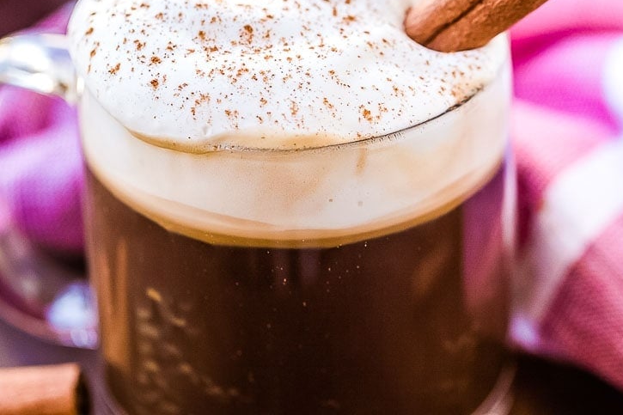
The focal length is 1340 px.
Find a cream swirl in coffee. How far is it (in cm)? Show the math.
Location: (282, 80)
Edges: (72, 52), (505, 107)
Span in pixels = √((505 - 72)² + (107 - 52)²) = 436 px
Actual span ≈ 8.0 cm
Depth = focal length × actual span / span in pixels = 1340 × 8.0 / 436 = 24.6 cm
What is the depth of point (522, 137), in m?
0.333
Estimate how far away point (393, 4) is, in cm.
26.2
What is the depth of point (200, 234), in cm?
24.7
